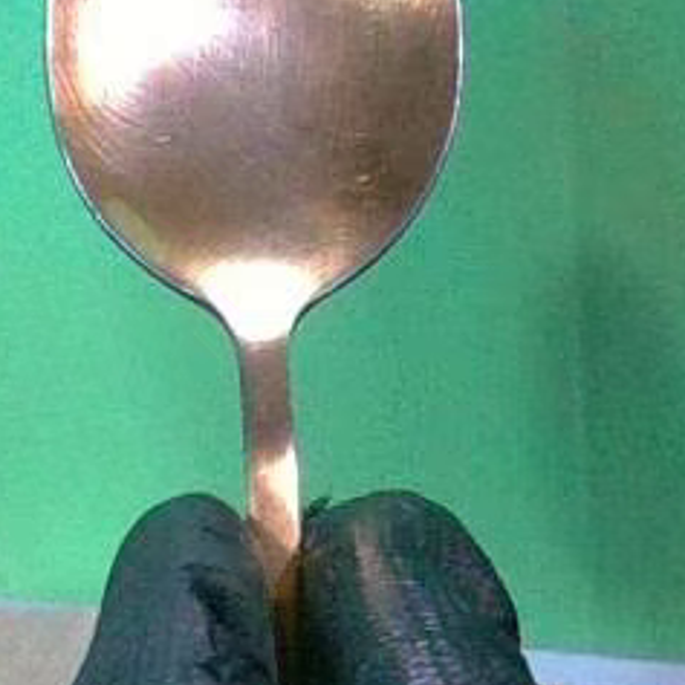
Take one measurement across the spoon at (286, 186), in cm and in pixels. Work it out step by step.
Physical span ≈ 3.5 cm
Opposite edges: (79, 186), (429, 186)
Span in the image = 429 − 79 = 350 px
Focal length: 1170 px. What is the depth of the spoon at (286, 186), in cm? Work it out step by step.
Distance from the camera = focal length × physical span ÷ span in the image = 1170 × 3.5 ÷ 350 = 11.7 cm
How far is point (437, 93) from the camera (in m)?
0.11
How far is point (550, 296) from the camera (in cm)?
25.5
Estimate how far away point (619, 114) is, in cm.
22.8
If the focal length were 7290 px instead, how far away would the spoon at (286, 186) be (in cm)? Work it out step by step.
Distance from the camera = focal length × physical span ÷ span in the image = 7290 × 3.5 ÷ 350 = 72.9 cm
